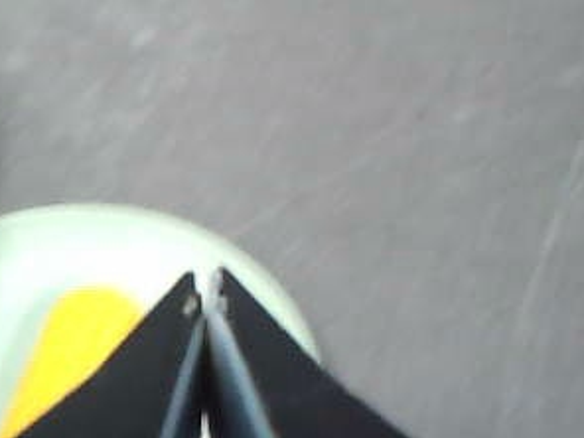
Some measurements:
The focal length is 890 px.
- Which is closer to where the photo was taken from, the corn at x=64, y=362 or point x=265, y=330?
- point x=265, y=330
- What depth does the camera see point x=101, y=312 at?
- 14.1 inches
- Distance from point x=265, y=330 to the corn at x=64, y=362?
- 9.7 inches
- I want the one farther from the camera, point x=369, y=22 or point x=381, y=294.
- point x=369, y=22
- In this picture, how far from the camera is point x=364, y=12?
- 24.8 inches
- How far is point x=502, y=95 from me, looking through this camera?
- 22.7 inches
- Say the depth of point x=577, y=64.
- 24.1 inches
